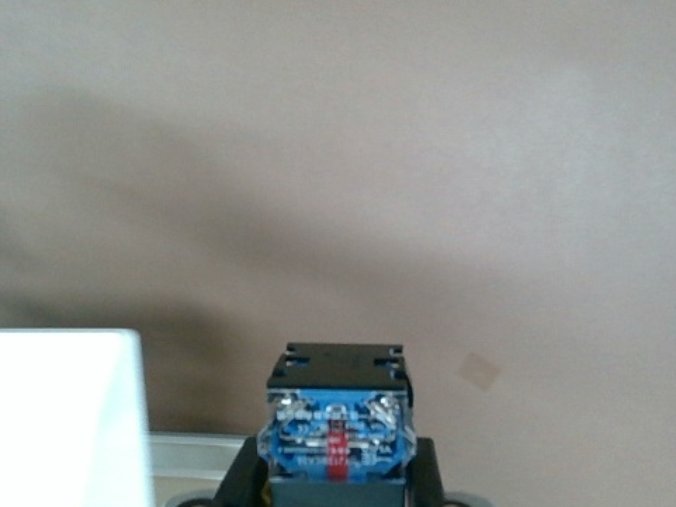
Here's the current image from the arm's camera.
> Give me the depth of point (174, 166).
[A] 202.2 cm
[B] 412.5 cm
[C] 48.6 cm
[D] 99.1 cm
[C]
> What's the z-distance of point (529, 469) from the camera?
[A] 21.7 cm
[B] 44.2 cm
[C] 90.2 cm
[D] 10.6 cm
[B]
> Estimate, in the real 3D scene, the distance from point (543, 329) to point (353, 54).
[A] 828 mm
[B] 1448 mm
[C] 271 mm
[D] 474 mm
[C]
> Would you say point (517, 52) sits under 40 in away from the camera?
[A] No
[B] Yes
[B]
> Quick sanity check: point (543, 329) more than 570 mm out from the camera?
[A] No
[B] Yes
[A]
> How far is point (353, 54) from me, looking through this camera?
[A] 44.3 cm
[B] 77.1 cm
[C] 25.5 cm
[A]
